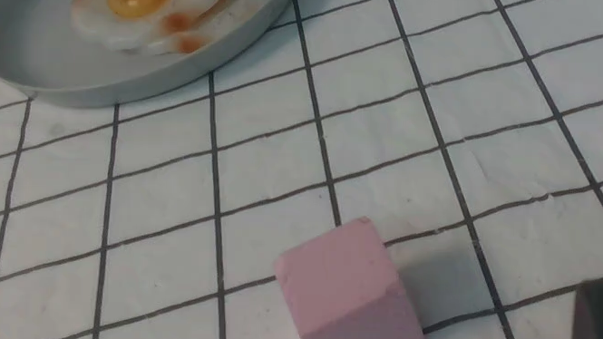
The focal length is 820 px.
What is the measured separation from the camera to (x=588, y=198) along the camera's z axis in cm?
28.9

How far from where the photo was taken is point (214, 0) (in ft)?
1.393

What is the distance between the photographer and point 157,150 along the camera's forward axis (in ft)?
1.243

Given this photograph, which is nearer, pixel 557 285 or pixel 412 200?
pixel 557 285

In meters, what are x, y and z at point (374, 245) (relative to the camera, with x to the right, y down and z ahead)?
(0.023, 0.024, 0.258)

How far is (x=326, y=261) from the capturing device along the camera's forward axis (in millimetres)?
260

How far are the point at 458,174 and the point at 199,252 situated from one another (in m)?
0.106

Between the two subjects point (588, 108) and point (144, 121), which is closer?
point (588, 108)

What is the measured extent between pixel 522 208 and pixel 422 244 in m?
0.039

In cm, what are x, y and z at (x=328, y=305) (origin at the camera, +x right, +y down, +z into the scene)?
(0.8, 4.1, 24.8)

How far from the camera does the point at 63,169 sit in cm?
38.9

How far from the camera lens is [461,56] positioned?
36.2 cm

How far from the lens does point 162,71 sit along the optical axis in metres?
0.397

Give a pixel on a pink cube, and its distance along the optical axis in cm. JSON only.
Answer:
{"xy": [348, 304], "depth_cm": 24.6}

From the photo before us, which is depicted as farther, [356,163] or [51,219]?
[51,219]

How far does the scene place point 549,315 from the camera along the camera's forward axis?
10.36 inches

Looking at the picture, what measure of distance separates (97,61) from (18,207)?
0.095 m

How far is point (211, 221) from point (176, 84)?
0.314 feet
